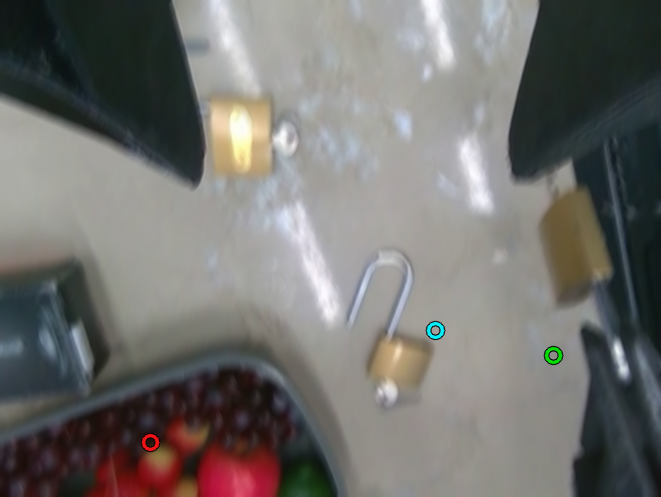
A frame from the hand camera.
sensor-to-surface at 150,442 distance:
51.1 cm
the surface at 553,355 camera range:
54.6 cm
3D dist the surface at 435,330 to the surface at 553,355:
13.3 cm
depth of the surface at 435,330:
52.9 cm
